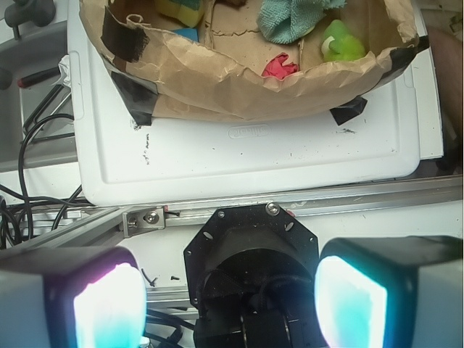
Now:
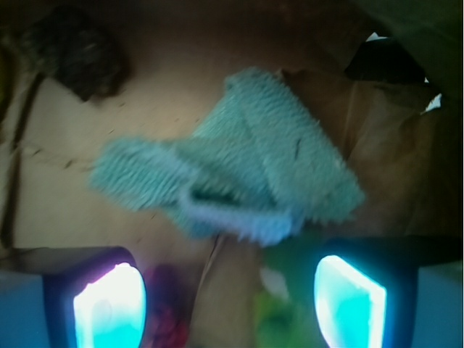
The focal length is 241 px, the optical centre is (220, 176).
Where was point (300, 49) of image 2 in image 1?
out of view
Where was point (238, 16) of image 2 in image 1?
out of view
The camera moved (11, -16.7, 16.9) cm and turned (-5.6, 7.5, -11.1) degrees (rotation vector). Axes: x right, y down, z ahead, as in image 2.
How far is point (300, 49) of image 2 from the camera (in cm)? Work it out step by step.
In image 1: out of view, so can't triangulate
Estimated depth ≈ 10.8 cm
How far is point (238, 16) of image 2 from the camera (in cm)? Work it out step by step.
In image 1: out of view, so can't triangulate
Estimated depth ≈ 10.4 cm
